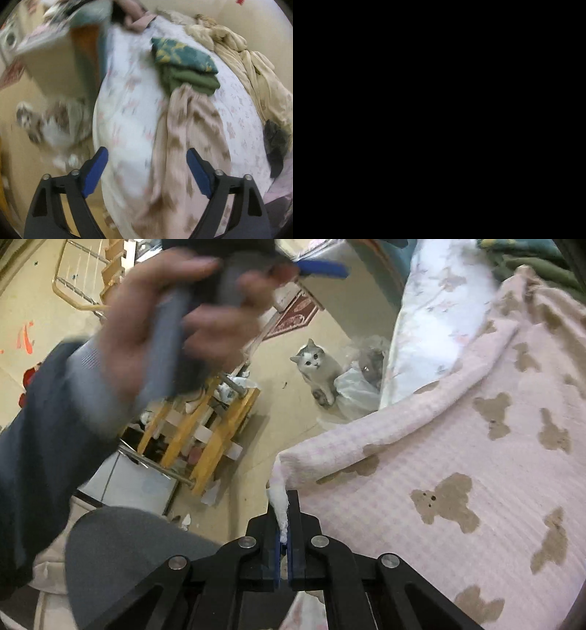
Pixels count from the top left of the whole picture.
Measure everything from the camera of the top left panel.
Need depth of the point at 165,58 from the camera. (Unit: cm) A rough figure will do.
Its depth is about 33 cm.
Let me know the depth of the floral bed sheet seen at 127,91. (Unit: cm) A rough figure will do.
31 cm from the camera.
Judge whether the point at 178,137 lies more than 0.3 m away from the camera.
no
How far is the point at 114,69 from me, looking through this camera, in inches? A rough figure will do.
Somewhere near 12 in.
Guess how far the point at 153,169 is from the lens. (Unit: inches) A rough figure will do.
Somewhere near 9 in.
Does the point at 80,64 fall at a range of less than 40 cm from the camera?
yes
